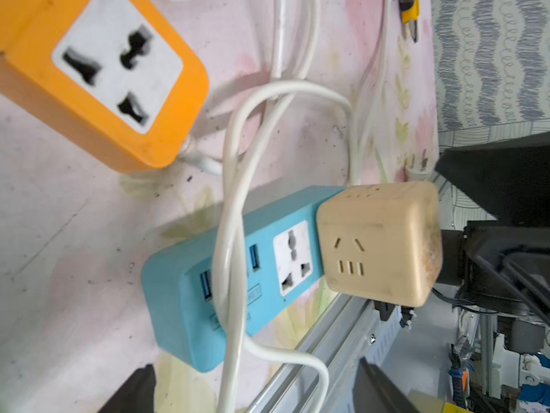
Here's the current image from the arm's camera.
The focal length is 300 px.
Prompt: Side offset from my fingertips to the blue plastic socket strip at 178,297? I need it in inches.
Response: Left: 1.3 in

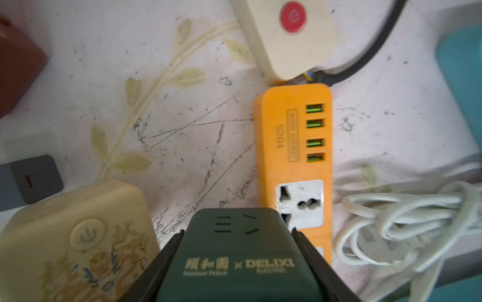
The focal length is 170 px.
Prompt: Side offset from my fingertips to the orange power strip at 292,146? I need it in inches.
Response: Right: 1.5 in

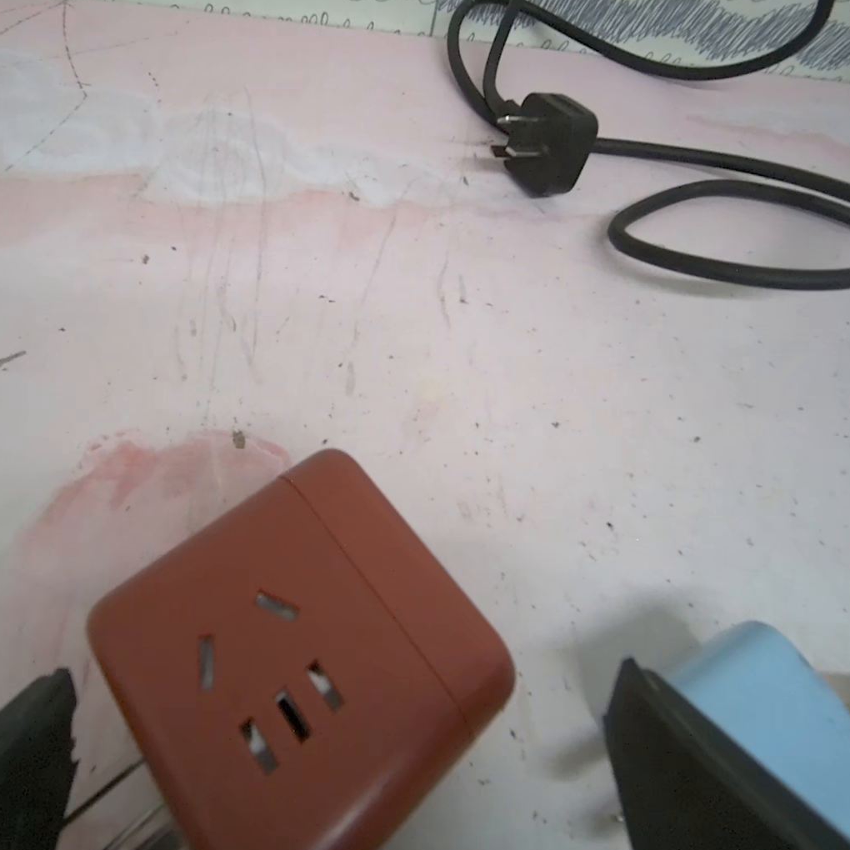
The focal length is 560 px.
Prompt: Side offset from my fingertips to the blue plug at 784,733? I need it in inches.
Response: Right: 3.8 in

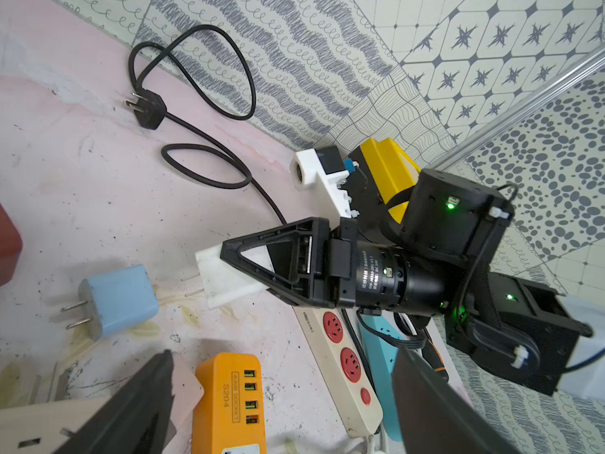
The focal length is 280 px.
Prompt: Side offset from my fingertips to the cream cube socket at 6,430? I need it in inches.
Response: Left: 4.8 in

